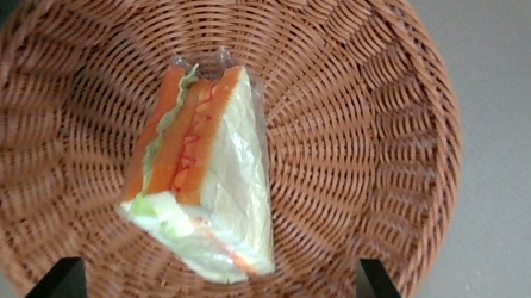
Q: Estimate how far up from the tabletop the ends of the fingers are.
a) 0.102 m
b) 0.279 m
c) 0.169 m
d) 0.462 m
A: c
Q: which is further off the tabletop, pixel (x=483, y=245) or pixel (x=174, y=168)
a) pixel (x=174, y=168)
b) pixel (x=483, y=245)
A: a
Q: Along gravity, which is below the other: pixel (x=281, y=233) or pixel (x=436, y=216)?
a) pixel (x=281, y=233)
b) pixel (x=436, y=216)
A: a
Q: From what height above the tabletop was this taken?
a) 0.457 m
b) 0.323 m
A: b
